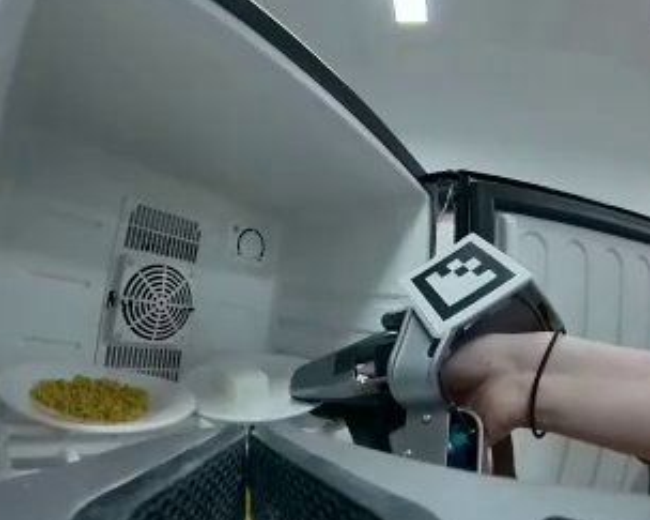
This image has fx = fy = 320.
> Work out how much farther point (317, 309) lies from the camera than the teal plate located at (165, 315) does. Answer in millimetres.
I can't find the teal plate in this picture.
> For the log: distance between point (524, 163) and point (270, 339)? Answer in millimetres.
Around 2872 mm.
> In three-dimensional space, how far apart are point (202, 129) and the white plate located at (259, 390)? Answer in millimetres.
They're about 205 mm apart.
